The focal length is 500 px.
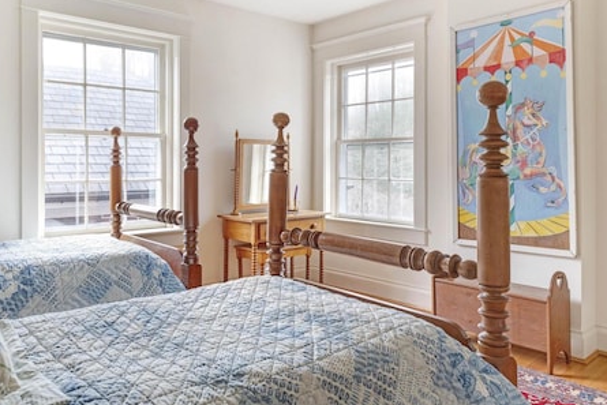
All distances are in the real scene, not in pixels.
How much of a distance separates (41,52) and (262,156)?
1.96 m

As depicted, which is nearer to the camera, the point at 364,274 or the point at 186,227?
the point at 186,227

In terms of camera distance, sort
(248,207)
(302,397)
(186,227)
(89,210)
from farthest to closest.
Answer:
(248,207) → (89,210) → (186,227) → (302,397)

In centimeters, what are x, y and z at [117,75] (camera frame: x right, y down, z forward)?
(-145, -99, 378)

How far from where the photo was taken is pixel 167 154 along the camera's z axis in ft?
13.3

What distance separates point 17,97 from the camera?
3.22m

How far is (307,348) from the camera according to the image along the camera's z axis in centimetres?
125

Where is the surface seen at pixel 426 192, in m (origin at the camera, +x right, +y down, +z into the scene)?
(0.99, -0.08, 4.09)

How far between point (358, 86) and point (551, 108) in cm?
190

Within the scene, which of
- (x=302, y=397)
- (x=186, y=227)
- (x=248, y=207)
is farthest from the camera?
(x=248, y=207)

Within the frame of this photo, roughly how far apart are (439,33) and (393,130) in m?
0.89

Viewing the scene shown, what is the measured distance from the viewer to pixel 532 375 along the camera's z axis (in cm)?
288

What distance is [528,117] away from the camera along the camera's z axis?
10.6 feet

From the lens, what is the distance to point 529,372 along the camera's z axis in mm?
2921

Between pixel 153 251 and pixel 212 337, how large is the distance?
1948 millimetres

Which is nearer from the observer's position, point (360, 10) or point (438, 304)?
point (438, 304)

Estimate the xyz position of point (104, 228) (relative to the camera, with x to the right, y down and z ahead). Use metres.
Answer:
(-1.52, 0.19, 3.74)

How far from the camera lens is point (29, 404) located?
0.94 meters

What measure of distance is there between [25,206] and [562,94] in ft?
11.6

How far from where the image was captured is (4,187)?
10.5 feet

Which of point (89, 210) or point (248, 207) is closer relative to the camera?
point (89, 210)

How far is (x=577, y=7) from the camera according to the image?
3.02 meters

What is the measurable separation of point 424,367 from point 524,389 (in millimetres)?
1745
